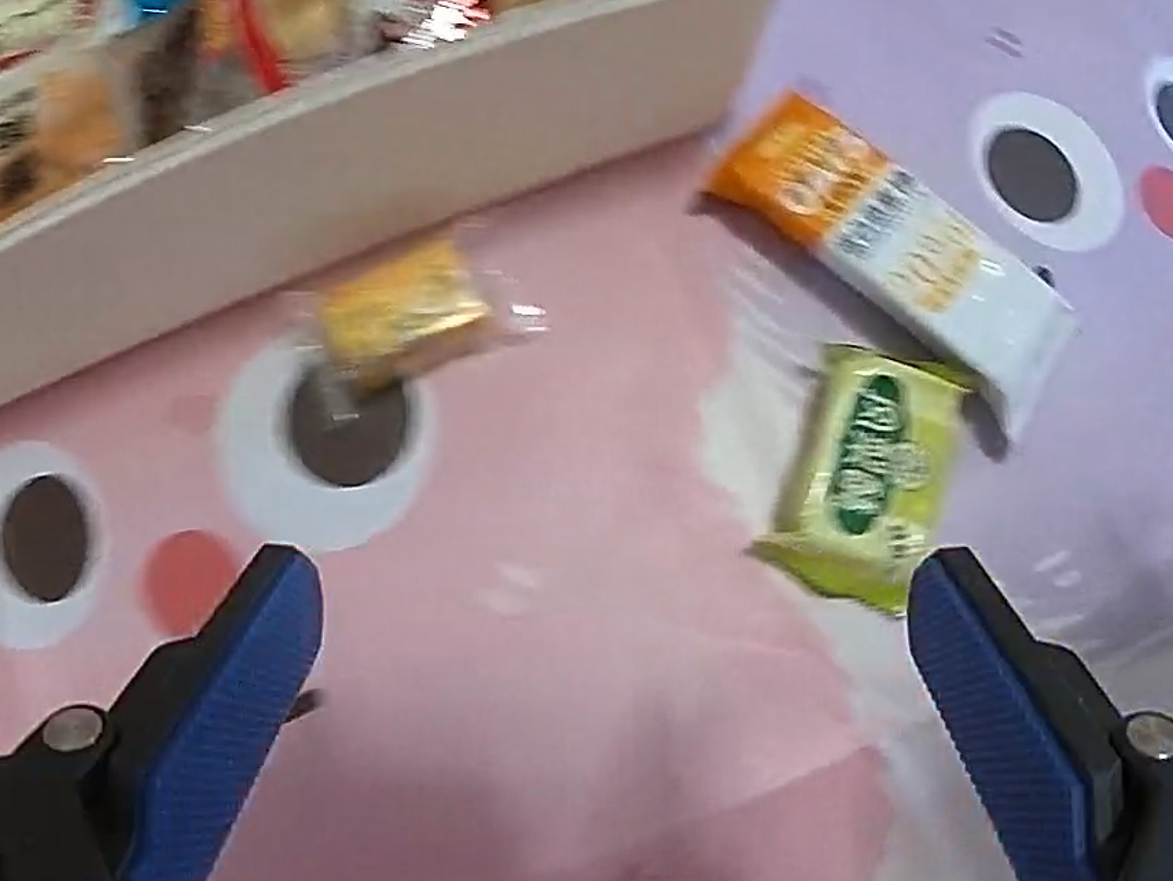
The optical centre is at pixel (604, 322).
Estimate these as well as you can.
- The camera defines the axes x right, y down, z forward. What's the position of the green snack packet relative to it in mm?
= (69, 42, 215)
